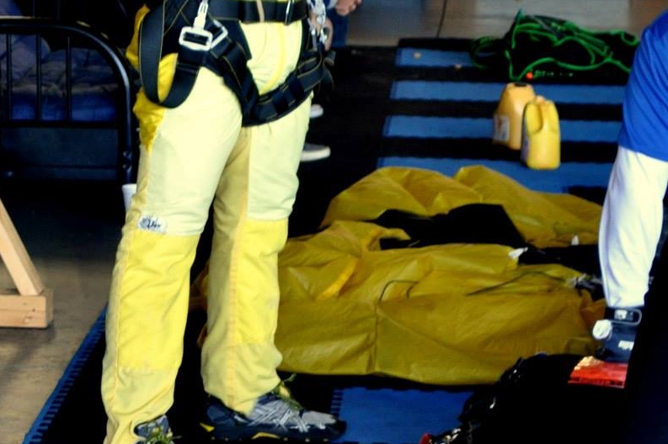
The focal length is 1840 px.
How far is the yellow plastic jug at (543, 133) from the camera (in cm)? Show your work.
Edges: (539, 95), (539, 170)
Actual span ~ 27.8 cm
Span in the image = 170 - 95 = 75 px
Depth = focal length * actual span / span in the image = 1840 * 27.8 / 75 = 682.0 cm
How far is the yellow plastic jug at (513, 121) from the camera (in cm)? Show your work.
Edges: (526, 84), (508, 149)
Actual span ~ 26.5 cm
Span in the image = sqrt((526 - 508)**2 + (149 - 84)**2) = 67 px
Depth = focal length * actual span / span in the image = 1840 * 26.5 / 67 = 727.8 cm
